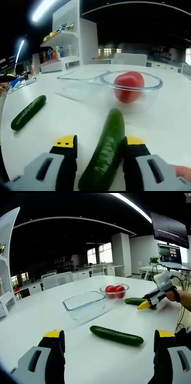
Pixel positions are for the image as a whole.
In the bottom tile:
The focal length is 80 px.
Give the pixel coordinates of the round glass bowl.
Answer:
(114, 290)

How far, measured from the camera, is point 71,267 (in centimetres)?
423.9

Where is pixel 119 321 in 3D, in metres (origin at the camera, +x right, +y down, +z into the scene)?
(0.086, 0.123, 0.290)

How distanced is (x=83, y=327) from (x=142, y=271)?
7.830 feet

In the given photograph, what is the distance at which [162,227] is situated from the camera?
0.46m

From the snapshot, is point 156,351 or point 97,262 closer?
point 156,351

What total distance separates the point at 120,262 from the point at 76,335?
417.8 cm

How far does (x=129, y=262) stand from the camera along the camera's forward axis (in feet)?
13.04

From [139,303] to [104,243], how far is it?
5.46 m

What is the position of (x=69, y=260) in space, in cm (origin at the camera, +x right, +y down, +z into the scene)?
(-142.1, -146.7, 414.2)

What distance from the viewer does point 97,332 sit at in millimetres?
224

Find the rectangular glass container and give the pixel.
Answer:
(84, 303)

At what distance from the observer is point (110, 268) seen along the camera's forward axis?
10.391ft

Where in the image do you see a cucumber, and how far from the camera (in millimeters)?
[116, 335], 194 millimeters

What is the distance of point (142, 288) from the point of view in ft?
1.84

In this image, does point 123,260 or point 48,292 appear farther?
point 123,260

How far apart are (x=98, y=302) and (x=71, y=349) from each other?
0.725ft

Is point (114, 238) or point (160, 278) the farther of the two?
point (114, 238)

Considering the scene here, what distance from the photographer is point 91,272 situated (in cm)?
297.8

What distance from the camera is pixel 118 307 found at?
0.38m
